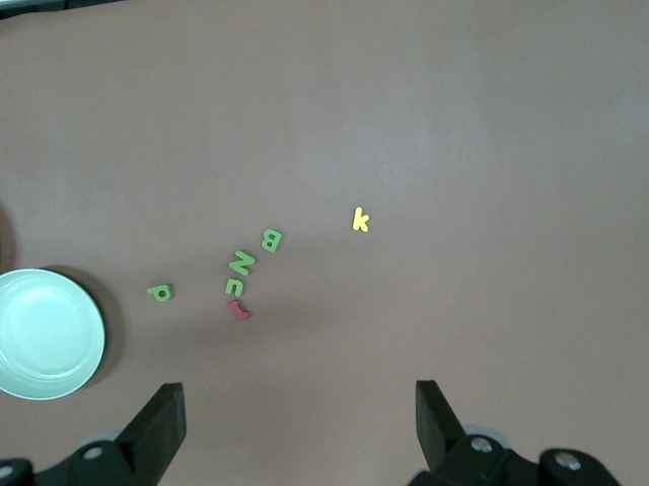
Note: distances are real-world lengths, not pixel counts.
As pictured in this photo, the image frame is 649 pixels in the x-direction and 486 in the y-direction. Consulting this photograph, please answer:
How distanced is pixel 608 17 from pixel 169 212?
69.8 centimetres

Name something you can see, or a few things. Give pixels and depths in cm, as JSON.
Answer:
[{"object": "mint green plate", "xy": [46, 335], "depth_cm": 59.2}]

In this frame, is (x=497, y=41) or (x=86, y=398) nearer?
(x=497, y=41)

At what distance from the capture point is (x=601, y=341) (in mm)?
613

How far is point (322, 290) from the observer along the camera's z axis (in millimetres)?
597

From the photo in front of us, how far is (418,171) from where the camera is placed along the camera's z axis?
1.906 ft

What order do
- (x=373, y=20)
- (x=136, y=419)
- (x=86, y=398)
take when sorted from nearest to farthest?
(x=136, y=419) < (x=373, y=20) < (x=86, y=398)

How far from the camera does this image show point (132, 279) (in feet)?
1.94

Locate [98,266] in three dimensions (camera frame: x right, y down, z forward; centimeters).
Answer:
(-34.4, 3.3, 58.8)

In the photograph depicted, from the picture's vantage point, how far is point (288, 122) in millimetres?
571

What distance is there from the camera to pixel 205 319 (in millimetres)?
599

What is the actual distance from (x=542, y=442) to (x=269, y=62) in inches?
28.75

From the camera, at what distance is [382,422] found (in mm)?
622

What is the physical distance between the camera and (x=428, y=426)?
13.0 cm

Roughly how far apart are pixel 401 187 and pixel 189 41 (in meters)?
0.37

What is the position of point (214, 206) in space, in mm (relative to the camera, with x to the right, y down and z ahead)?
(-166, -57, 582)

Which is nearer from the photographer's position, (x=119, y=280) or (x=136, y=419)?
(x=136, y=419)

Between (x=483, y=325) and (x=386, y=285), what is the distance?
0.17 metres
